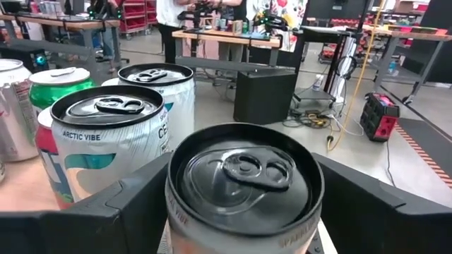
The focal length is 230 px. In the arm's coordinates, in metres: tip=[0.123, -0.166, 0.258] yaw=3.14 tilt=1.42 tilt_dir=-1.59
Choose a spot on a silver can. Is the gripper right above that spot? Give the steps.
Silver can: pixel (18, 122)
Where the gripper would land: (247, 163)
Error right in the picture ≈ -0.252 m
Error up in the picture ≈ 0.154 m
Picture right, in the arm's axes = (cos(yaw), sin(yaw)) = (cos(3.14), sin(3.14)) = (-1.000, 0.002)
Picture up, in the arm's axes = (-sin(yaw), cos(yaw)) = (-0.002, -1.000)
Move = error right × picture right + error up × picture up = -0.252 × (-1.000, 0.002) + 0.154 × (-0.002, -1.000) = (0.252, -0.155) m
Goal = tip + move = (0.123, -0.166) + (0.252, -0.155) = (0.375, -0.321) m
Length of the move = √(0.252² + (-0.155)²) = 0.296 m
Lined up (within 0.02 m)? 0.296 ≥ 0.02, so no
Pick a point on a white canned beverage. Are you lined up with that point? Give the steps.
White canned beverage: pixel (110, 123)
Where the gripper would land: (247, 163)
Error right in the picture ≈ -0.064 m
Error up in the picture ≈ 0.003 m
Picture right, in the arm's axes = (cos(yaw), sin(yaw)) = (cos(3.14), sin(3.14)) = (-1.000, 0.002)
Picture up, in the arm's axes = (-sin(yaw), cos(yaw)) = (-0.002, -1.000)
Move = error right × picture right + error up × picture up = -0.064 × (-1.000, 0.002) + 0.003 × (-0.002, -1.000) = (0.064, -0.003) m
Goal = tip + move = (0.123, -0.166) + (0.064, -0.003) = (0.187, -0.169) m
Length of the move = √(0.064² + (-0.003)²) = 0.064 m
Lined up (within 0.02 m)? 0.064 ≥ 0.02, so no
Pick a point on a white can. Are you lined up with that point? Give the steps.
White can: pixel (167, 77)
Where the gripper would land: (247, 163)
Error right in the picture ≈ -0.054 m
Error up in the picture ≈ 0.076 m
Picture right, in the arm's axes = (cos(yaw), sin(yaw)) = (cos(3.14), sin(3.14)) = (-1.000, 0.002)
Picture up, in the arm's axes = (-sin(yaw), cos(yaw)) = (-0.002, -1.000)
Move = error right × picture right + error up × picture up = -0.054 × (-1.000, 0.002) + 0.076 × (-0.002, -1.000) = (0.054, -0.076) m
Goal = tip + move = (0.123, -0.166) + (0.054, -0.076) = (0.177, -0.242) m
Length of the move = √(0.054² + (-0.076)²) = 0.093 m
Lined up (within 0.02 m)? 0.093 ≥ 0.02, so no
